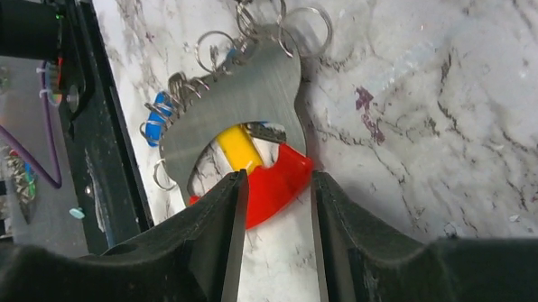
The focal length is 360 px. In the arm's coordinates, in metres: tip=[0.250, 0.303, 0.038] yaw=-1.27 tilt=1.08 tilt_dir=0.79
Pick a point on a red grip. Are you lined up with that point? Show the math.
Red grip: pixel (272, 187)
Spot straight below the gripper: (303, 177)
Gap right in the image: about -0.021 m
Gap up in the image: about -0.007 m
Image right, in the arm's axes = (cos(yaw), sin(yaw)) = (cos(-1.27), sin(-1.27)) = (0.296, -0.955)
Image up, in the arm's axes = (-sin(yaw), cos(yaw)) = (0.955, 0.296)
Move = gap right * image right + gap up * image up = -0.021 * (0.296, -0.955) + (-0.007) * (0.955, 0.296) = (-0.013, 0.018) m
Target = tip + move = (0.250, 0.303) + (-0.013, 0.018) = (0.237, 0.321) m
Distance to move = sqrt((-0.013)^2 + 0.018^2) = 0.022 m
Lined up (within 0.02 m)? 0.022 >= 0.02, so no
